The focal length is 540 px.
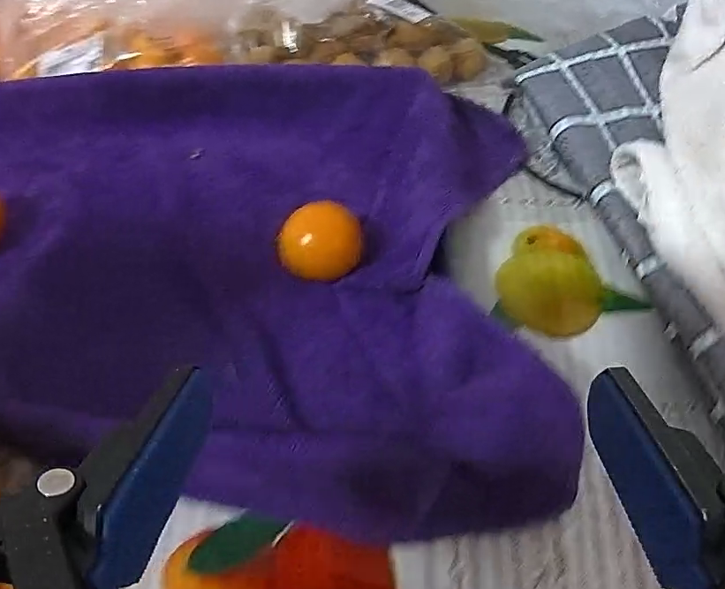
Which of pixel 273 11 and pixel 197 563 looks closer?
pixel 197 563

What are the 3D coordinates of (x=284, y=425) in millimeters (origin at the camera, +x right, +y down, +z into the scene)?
(-29, 50, 201)

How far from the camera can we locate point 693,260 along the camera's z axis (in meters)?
0.197

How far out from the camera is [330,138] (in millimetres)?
282

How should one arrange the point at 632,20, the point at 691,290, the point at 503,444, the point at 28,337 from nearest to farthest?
1. the point at 503,444
2. the point at 691,290
3. the point at 28,337
4. the point at 632,20

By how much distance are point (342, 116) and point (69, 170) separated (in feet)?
0.534

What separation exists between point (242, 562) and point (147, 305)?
0.118 m

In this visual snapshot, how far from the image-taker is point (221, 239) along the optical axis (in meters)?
0.250

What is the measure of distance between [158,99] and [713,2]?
33.0 cm

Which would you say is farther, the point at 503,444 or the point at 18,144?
the point at 18,144

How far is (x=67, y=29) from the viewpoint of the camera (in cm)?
30.1

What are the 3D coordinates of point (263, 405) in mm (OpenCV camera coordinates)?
(-38, 43, 205)

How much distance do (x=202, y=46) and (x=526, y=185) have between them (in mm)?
221

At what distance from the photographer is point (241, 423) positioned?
202mm

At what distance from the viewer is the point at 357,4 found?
298 millimetres

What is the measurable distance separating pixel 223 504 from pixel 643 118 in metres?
0.271

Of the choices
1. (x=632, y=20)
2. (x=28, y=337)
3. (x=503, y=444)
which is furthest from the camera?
(x=632, y=20)

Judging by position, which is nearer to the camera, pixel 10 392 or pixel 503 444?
pixel 503 444

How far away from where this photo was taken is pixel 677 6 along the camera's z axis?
269 millimetres

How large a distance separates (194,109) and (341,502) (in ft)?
0.737

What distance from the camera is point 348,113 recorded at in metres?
0.279

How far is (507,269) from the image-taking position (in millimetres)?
245

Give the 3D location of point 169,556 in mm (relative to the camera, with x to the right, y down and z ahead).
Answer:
(-72, 98, 176)
